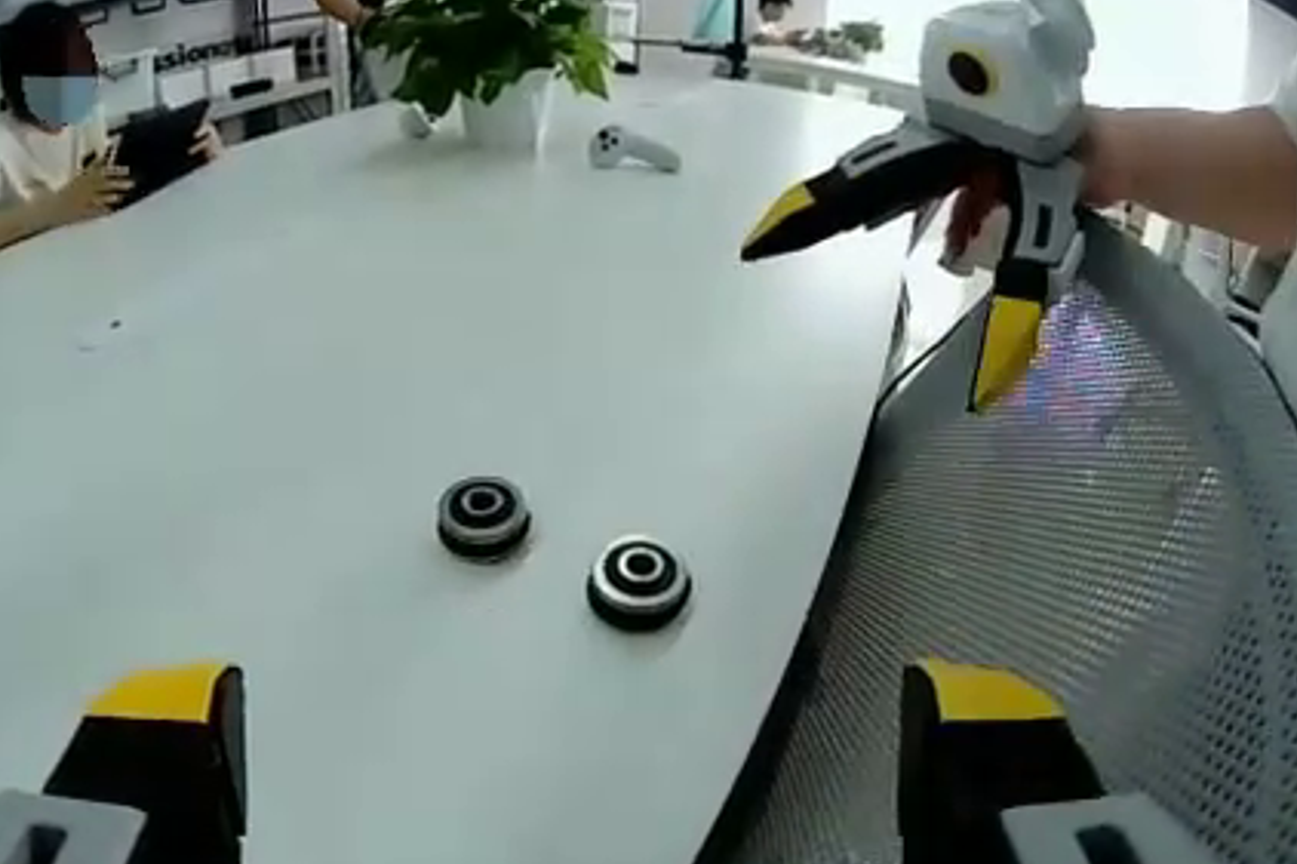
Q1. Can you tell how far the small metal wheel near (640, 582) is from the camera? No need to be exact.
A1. About 263 millimeters

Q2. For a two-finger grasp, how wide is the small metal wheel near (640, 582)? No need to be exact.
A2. About 42 millimeters

